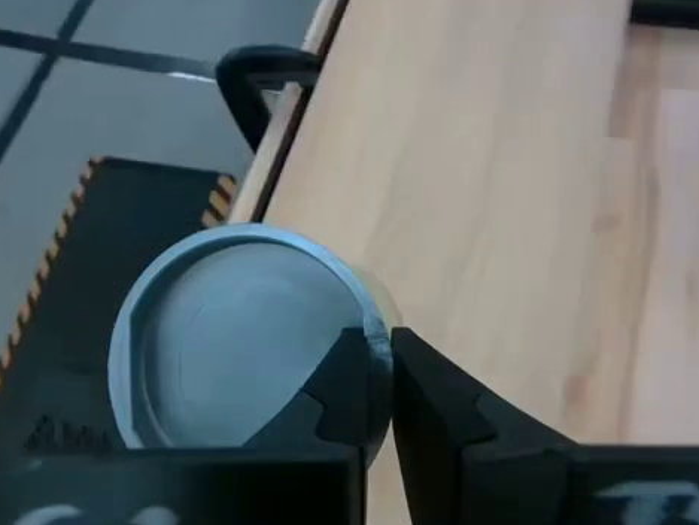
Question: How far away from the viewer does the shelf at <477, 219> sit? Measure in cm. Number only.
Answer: 28.9

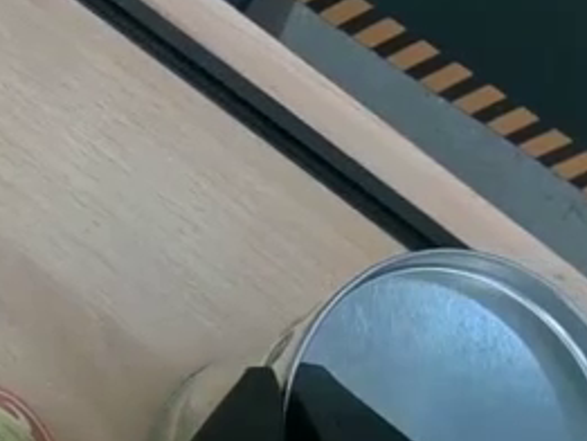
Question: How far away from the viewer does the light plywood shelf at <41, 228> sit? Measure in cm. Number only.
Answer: 20.1

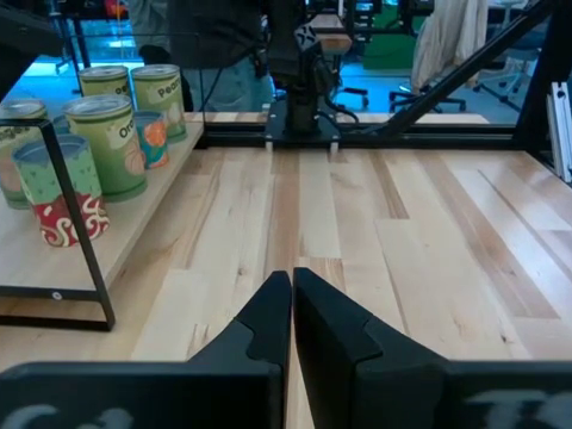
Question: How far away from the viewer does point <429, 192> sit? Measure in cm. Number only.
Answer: 53.5

